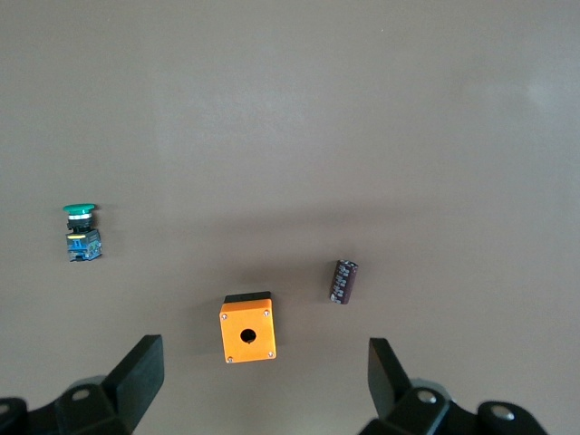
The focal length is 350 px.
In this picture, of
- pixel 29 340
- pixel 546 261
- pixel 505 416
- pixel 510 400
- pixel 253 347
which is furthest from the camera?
pixel 510 400

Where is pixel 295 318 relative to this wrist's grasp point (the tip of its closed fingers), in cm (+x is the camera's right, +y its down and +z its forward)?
(1.6, 9.8, 39.0)

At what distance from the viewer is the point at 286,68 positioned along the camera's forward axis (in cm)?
48.9

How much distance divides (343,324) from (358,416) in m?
0.171

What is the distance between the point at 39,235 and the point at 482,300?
69.2 centimetres

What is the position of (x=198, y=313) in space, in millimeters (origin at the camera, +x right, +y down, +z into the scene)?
(-144, 146, 542)

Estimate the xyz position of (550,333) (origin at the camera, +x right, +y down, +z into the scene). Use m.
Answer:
(0.438, 0.194, 0.589)

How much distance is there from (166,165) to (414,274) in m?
0.412

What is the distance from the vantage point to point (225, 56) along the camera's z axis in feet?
1.576

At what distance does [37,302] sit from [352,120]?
54.2 centimetres

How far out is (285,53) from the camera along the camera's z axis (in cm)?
48.5

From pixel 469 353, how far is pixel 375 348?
0.551 metres

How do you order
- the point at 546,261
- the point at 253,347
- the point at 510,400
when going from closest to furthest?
1. the point at 253,347
2. the point at 546,261
3. the point at 510,400

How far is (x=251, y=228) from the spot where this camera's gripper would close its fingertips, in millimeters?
367

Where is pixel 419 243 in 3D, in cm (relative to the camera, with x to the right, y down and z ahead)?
(19.8, 3.8, 54.6)

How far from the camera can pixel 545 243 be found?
56.1cm

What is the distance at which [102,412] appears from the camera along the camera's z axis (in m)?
0.099

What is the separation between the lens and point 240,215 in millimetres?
520

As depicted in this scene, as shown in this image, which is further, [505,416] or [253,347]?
[253,347]

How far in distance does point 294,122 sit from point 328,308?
0.289 meters

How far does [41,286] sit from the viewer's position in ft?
1.700

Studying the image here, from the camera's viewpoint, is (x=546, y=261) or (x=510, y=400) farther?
(x=510, y=400)

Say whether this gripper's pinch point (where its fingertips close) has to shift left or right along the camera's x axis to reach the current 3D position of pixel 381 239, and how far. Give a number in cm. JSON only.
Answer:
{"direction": "right", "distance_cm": 14.8}

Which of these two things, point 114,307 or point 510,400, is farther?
point 510,400

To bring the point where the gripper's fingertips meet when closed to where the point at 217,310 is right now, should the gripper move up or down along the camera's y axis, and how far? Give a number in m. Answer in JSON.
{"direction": "down", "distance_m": 0.082}

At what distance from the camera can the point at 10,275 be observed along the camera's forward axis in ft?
1.679

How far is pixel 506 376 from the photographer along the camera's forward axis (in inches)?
23.54
